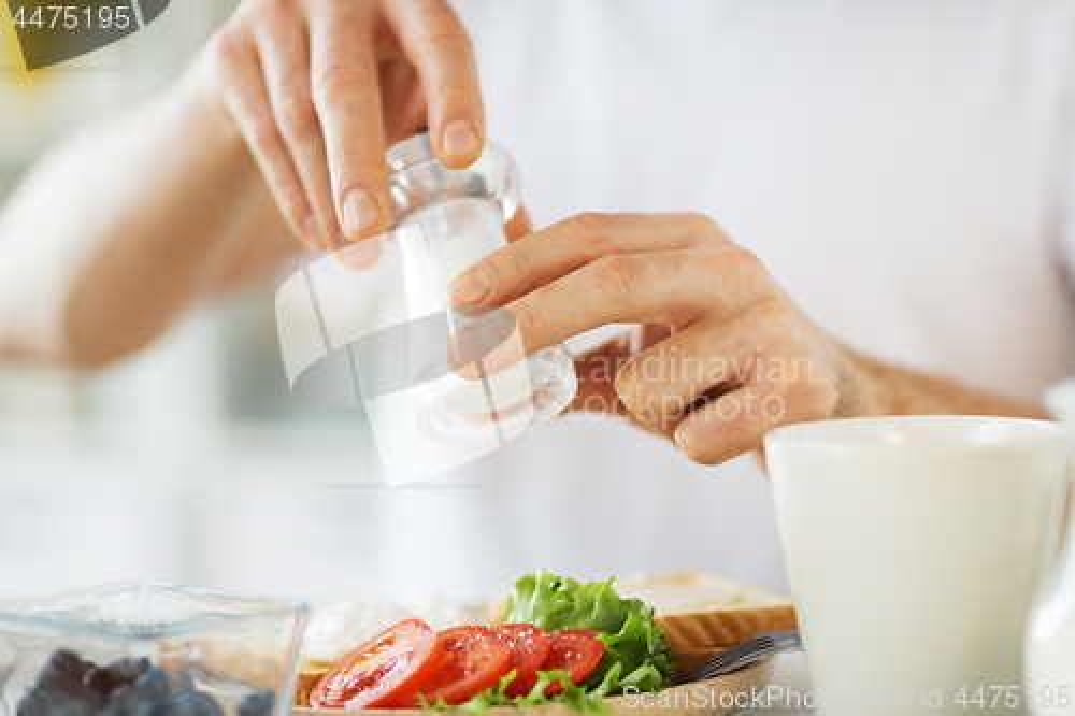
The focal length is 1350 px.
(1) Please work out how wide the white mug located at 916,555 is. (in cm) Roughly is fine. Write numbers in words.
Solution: eight centimetres
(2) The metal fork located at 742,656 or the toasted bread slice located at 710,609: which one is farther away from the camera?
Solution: the toasted bread slice
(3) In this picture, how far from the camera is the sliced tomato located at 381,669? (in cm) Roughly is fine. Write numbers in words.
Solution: forty-four centimetres
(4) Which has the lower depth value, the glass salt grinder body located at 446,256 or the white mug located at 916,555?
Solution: the white mug
